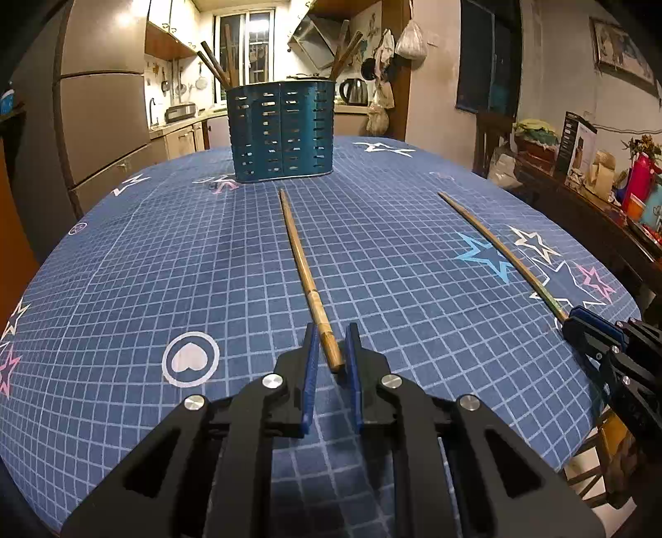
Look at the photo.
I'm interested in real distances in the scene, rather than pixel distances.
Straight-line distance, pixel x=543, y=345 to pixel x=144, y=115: 52.7 inches.
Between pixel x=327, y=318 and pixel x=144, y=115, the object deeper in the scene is pixel x=144, y=115.
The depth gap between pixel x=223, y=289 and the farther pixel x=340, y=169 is 8.1 inches.
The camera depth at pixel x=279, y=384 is 2.8 inches.
